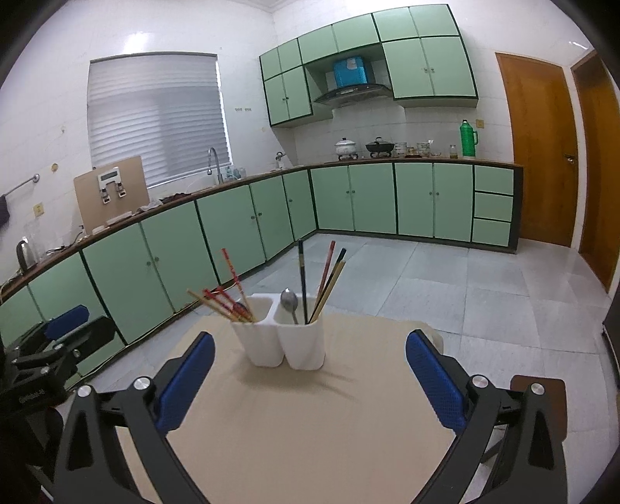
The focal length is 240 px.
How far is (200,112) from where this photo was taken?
179.0 centimetres

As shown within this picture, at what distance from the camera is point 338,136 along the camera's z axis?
8.391 ft

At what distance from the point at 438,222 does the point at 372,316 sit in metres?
1.77

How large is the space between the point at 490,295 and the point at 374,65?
8.273ft

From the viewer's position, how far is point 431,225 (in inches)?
75.30

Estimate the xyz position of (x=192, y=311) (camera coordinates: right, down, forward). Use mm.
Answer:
(-846, 338, 1543)

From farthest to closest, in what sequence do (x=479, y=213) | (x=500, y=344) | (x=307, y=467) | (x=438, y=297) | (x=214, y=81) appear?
(x=214, y=81) > (x=479, y=213) > (x=438, y=297) > (x=500, y=344) > (x=307, y=467)

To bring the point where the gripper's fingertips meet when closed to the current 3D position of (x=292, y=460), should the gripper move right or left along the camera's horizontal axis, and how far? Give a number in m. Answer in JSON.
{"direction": "left", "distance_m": 0.024}

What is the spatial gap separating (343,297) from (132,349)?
1452mm

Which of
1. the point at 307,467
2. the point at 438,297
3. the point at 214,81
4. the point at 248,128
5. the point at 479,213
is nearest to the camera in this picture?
the point at 307,467

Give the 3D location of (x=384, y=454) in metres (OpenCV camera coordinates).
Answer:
(0.096, 0.245, 0.223)

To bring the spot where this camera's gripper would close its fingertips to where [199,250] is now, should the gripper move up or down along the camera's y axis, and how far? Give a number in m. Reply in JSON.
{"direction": "up", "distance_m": 0.132}

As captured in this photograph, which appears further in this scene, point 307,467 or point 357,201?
point 357,201

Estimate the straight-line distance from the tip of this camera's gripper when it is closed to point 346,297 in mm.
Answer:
1352

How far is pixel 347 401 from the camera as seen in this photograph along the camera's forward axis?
0.32 meters

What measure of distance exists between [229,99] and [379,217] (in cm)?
202.6

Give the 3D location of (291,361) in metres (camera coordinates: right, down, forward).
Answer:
(-0.031, 0.167, 0.384)

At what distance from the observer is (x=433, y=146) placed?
200.3 cm

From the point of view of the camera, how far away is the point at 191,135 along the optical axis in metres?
1.79

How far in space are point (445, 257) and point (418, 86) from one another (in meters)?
1.50

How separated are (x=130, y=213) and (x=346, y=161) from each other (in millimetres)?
1914

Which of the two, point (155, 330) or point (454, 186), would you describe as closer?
point (155, 330)

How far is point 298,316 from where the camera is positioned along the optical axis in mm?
383

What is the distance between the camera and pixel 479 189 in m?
1.50

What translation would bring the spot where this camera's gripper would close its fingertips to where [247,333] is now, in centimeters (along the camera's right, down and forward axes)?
(-9.9, 7.1, 22.4)

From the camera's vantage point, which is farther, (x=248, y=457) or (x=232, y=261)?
(x=232, y=261)

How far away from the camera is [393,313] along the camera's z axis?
123.4cm
